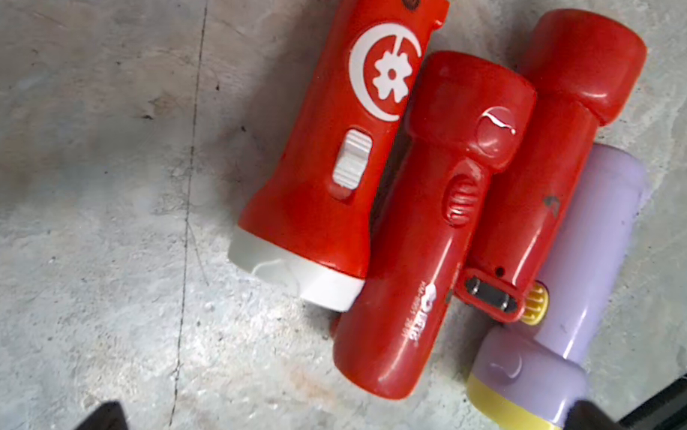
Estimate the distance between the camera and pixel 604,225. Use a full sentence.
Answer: Seen from the camera, pixel 604,225 lies at a depth of 21.7 cm.
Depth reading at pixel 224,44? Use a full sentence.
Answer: Relative to the camera, pixel 224,44 sits at a depth of 18.1 cm.
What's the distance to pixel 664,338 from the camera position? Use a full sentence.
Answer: As far as I can tell, pixel 664,338 is 29.5 cm from the camera.
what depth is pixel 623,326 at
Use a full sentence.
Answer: The depth of pixel 623,326 is 28.2 cm.
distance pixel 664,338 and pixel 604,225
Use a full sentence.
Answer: The actual distance between pixel 664,338 and pixel 604,225 is close to 12.0 cm.
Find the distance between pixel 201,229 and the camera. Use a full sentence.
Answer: The camera depth at pixel 201,229 is 19.3 cm.
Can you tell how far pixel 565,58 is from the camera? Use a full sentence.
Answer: Seen from the camera, pixel 565,58 lies at a depth of 19.4 cm.
